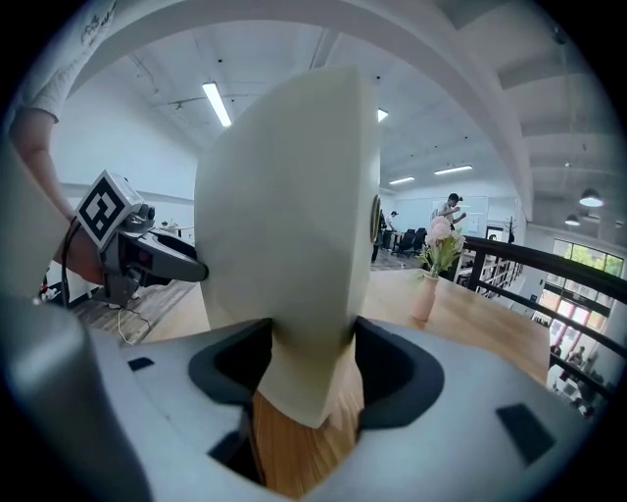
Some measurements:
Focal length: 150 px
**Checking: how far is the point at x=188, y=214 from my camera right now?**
356.3cm

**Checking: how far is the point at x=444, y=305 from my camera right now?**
41.4cm

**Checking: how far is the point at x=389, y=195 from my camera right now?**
577.0cm

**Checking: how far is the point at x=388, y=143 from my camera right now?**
364.0cm

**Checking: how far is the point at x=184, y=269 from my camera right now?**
14.1cm

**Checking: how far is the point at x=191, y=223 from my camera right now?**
375.3cm

